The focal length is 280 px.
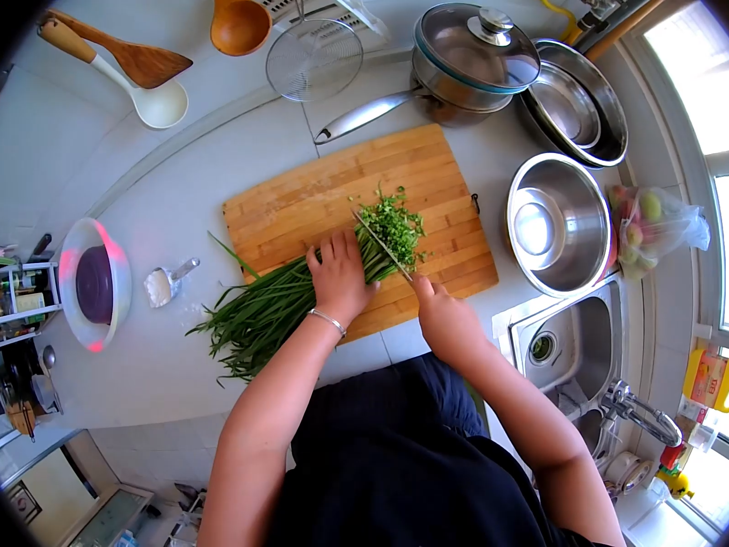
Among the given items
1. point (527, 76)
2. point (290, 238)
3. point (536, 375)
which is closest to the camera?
point (527, 76)

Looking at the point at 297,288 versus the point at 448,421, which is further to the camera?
the point at 297,288

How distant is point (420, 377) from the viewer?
0.407 meters

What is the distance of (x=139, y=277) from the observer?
0.486 meters

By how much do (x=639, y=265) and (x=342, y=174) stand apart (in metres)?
0.726

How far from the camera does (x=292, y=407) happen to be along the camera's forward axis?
288 millimetres

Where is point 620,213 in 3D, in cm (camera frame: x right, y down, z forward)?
(57.7, -14.3, 42.4)

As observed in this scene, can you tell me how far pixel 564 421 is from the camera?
9.43 inches

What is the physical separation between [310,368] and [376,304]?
0.188 metres

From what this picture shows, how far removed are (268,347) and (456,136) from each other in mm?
518

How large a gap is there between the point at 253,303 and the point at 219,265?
116 millimetres

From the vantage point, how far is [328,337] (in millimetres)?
353

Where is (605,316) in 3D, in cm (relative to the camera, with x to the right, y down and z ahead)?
(64.8, 11.3, 54.0)

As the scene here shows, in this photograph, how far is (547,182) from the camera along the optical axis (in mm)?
419

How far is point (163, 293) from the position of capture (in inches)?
18.29

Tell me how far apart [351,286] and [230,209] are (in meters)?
0.277

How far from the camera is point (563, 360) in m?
0.680

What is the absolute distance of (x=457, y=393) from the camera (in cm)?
40.8

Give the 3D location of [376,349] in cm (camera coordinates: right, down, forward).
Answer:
(2.2, 14.0, 50.5)

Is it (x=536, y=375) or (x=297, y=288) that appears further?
(x=536, y=375)

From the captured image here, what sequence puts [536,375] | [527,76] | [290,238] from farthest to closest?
[536,375]
[290,238]
[527,76]

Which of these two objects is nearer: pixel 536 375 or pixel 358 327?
pixel 358 327

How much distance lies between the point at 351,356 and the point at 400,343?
9.4 cm
